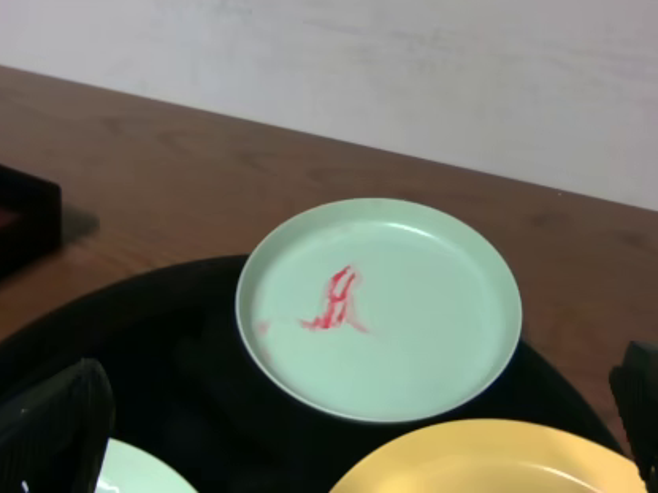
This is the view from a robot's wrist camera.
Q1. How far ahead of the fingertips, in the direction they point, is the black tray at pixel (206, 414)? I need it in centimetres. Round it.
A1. 14

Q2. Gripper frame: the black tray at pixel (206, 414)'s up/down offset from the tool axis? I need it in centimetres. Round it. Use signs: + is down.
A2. 15

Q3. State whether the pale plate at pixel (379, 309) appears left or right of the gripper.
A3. right

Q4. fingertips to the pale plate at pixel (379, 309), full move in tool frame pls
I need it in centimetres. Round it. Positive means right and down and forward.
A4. (2, 14, 22)

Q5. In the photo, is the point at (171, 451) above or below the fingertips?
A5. below

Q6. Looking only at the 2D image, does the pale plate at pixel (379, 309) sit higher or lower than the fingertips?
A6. higher

